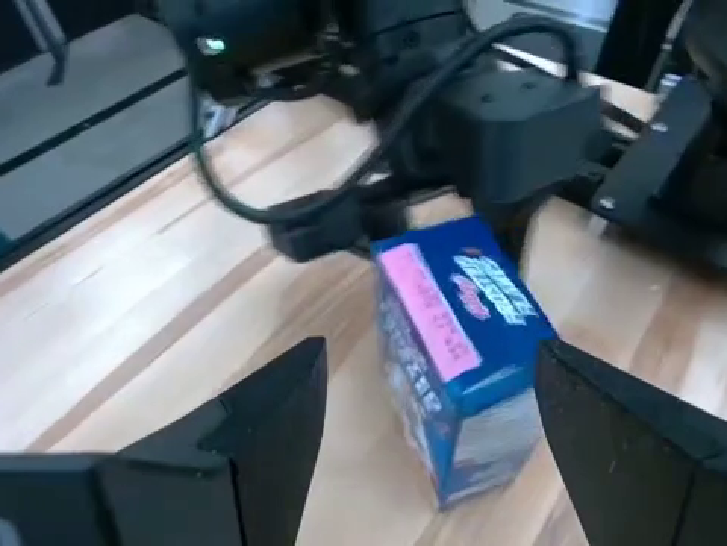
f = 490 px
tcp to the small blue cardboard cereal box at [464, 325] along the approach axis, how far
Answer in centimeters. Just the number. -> 5.0
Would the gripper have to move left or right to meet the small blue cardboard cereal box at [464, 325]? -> right
